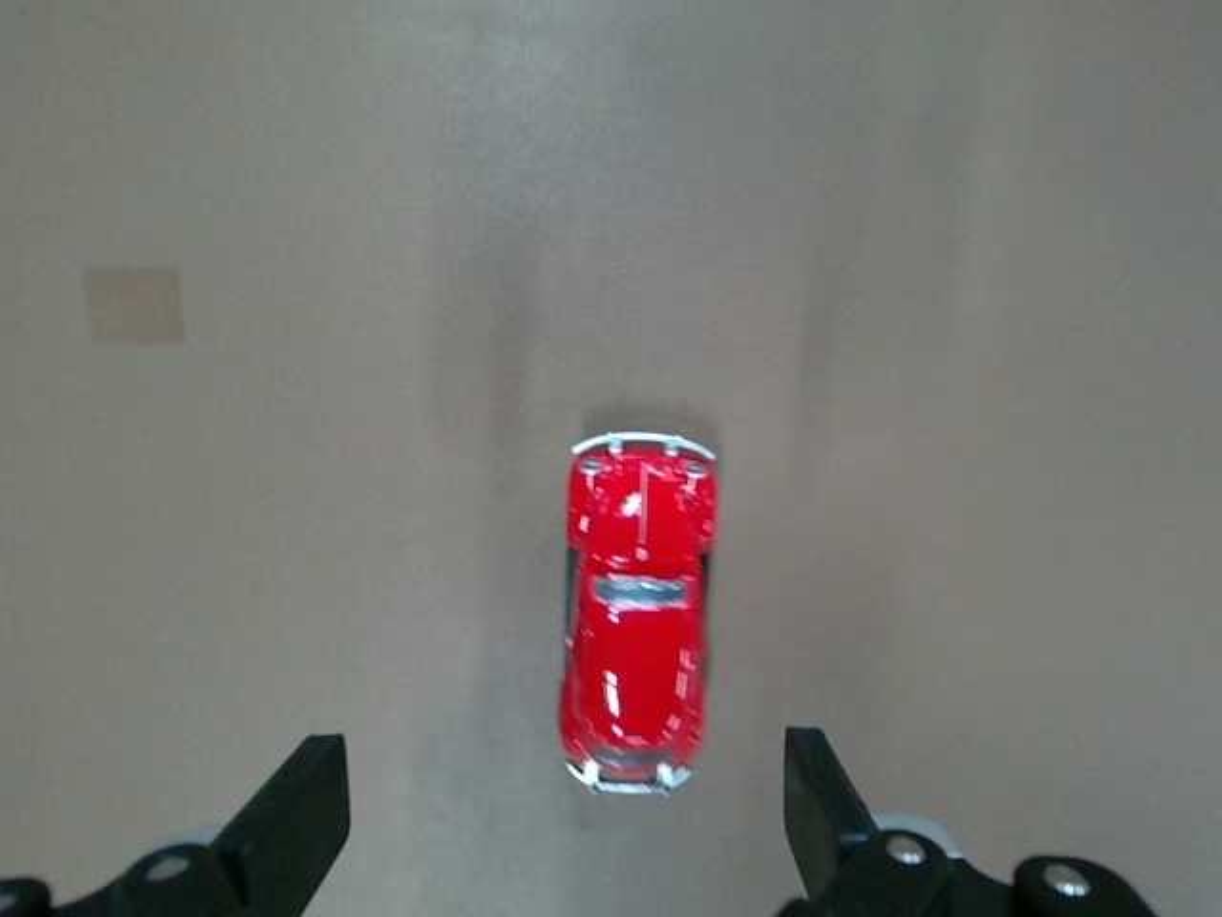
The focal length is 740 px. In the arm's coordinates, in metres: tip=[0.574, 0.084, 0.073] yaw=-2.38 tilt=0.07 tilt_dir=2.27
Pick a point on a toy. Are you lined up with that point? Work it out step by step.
Toy: pixel (638, 612)
Where the gripper would land: (582, 650)
Error right in the image ≈ 0.016 m
Error up in the image ≈ 0.012 m
Image right, in the arm's axes = (cos(yaw), sin(yaw)) = (cos(-2.38), sin(-2.38)) = (-0.724, -0.690)
Image up, in the arm's axes = (-sin(yaw), cos(yaw)) = (0.690, -0.724)
Move = error right × image right + error up × image up = 0.016 × (-0.724, -0.690) + 0.012 × (0.690, -0.724) = (-0.003, -0.020) m
Target = tip + move = (0.574, 0.084) + (-0.003, -0.020) = (0.571, 0.064) m
Length of the move = √((-0.003)² + (-0.020)²) = 0.02022 m
Lined up (within 0.02 m)? 0.02022 ≥ 0.02, so no
